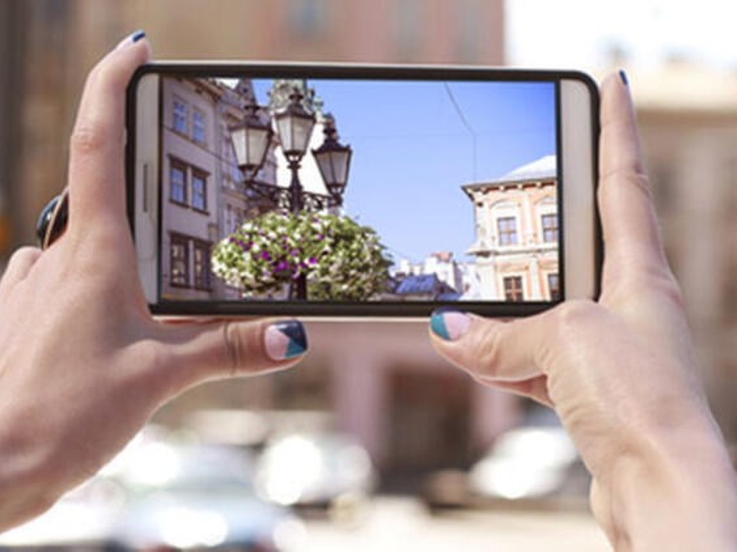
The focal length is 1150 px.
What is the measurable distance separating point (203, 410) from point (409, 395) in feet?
20.6

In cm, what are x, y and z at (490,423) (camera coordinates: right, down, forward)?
(352, 426, 3320)

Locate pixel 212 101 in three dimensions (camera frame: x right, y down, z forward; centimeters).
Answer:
(-29, -33, 217)

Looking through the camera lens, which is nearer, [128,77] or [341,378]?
[128,77]

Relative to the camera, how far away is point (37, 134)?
23795 mm

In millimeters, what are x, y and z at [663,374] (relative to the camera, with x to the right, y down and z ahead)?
(445, 149, 1732)

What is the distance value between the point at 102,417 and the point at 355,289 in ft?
1.79

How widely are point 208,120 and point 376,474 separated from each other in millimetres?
27815

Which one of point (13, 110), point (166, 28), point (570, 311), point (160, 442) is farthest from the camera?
point (166, 28)

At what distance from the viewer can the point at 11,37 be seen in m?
9.15

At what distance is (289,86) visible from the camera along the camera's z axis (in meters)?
2.15

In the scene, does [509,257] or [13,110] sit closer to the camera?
[509,257]

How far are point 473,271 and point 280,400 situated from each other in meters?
29.3

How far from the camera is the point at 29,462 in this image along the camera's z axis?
5.86ft

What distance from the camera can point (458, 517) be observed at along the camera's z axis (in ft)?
68.0

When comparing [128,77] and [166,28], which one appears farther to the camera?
[166,28]

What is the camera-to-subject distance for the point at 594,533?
18.5m

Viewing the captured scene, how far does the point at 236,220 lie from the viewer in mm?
2164

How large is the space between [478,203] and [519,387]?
0.36m

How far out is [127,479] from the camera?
11875 mm

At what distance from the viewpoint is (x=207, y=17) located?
1121 inches

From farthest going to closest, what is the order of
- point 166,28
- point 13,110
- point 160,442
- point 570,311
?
point 166,28
point 160,442
point 13,110
point 570,311

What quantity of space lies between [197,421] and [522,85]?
1135 inches
